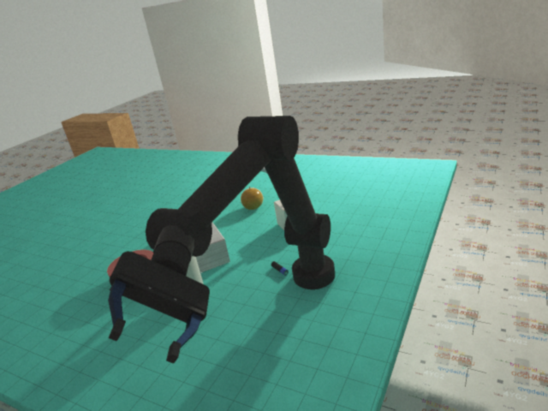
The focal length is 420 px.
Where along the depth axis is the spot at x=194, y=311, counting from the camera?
About 52 cm
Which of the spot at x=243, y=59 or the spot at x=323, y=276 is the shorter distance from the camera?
The spot at x=323, y=276
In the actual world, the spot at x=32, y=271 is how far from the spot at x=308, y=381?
About 84 cm
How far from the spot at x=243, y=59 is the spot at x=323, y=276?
About 157 cm
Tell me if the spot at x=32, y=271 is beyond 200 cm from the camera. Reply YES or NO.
NO
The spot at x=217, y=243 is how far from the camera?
About 100 cm
